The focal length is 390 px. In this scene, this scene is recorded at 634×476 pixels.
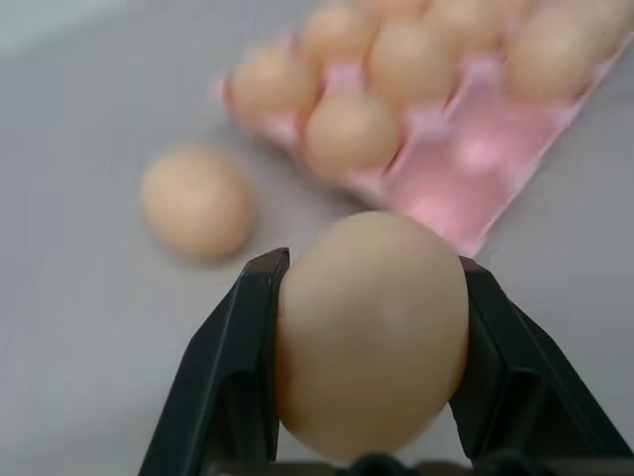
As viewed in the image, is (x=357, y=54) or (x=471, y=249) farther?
(x=357, y=54)

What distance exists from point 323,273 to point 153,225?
0.304ft

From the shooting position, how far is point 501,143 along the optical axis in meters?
0.180

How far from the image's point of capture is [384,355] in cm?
6.7

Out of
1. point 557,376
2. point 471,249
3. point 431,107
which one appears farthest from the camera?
point 431,107

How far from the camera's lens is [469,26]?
6.97 inches

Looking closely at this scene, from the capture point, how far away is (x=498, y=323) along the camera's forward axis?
0.225ft

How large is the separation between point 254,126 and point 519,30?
0.134 meters

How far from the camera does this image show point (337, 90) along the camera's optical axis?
168 mm

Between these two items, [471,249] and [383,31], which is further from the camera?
[383,31]

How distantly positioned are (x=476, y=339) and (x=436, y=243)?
19 millimetres

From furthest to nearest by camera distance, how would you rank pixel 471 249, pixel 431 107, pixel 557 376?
pixel 431 107 > pixel 471 249 > pixel 557 376

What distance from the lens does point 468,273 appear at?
82 millimetres

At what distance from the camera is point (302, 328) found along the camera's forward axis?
0.226 ft

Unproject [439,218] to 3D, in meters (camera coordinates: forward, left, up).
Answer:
(0.167, -0.052, 0.009)

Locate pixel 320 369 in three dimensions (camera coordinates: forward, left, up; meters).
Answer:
(0.068, 0.000, -0.023)

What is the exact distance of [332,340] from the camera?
68 millimetres

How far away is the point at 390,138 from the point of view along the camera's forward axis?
0.500 feet

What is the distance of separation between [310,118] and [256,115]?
0.024m

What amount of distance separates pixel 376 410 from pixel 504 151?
15.1 centimetres

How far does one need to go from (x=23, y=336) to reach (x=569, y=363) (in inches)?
6.50

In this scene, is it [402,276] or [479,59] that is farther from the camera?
[479,59]

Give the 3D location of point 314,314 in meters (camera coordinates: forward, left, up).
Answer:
(0.069, 0.001, -0.013)
